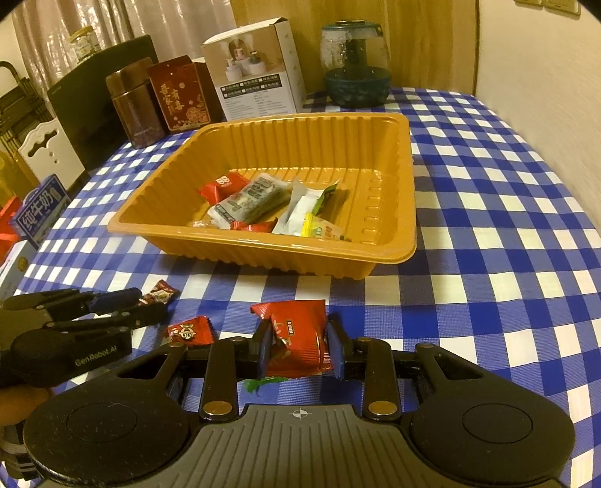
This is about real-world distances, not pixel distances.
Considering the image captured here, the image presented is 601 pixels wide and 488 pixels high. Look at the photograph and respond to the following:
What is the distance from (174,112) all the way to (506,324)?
2.034 feet

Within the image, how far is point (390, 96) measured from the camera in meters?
0.465

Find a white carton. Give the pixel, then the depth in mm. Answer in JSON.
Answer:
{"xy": [255, 75], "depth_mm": 388}

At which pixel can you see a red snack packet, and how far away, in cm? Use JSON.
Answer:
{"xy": [297, 338], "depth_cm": 12.4}

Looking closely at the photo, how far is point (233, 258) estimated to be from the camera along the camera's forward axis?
23.8 centimetres

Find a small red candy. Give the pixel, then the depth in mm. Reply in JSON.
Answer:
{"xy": [190, 330], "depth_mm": 199}

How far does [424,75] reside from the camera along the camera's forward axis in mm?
460

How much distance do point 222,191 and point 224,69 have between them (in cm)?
26.3

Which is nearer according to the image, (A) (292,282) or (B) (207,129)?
(A) (292,282)

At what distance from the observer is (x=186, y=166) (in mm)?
311

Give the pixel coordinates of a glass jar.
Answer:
(355,62)

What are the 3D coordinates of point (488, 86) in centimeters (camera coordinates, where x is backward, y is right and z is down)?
(-39.3, 38.5, -35.2)

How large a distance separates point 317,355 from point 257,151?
292 millimetres

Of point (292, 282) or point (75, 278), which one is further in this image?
point (75, 278)

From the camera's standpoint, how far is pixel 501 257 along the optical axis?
204mm

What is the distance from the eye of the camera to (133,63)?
393mm

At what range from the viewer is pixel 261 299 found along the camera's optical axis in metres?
0.223

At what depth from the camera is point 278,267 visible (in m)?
0.231

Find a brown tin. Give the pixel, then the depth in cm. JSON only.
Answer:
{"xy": [132, 105], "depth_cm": 43.9}

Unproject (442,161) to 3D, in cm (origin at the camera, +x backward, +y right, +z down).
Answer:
(-30.7, 18.1, -12.3)

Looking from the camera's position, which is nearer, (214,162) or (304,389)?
(304,389)

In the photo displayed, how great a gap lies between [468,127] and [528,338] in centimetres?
36.0

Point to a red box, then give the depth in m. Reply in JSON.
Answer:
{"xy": [180, 98], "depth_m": 0.450}
